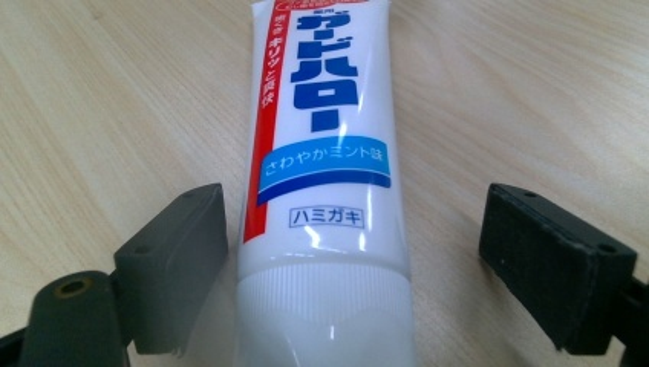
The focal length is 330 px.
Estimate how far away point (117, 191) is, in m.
0.113
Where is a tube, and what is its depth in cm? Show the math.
Position in the image: (325, 167)
Opposite edges: (250, 183), (398, 183)
Apparent size = 398 - 250 = 148 px
Actual size ≈ 3.5 cm
Distance from the camera = focal length × actual size / apparent size = 330 × 3.5 / 148 = 7.8 cm
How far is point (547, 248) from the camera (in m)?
0.066
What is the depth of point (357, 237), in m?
0.067
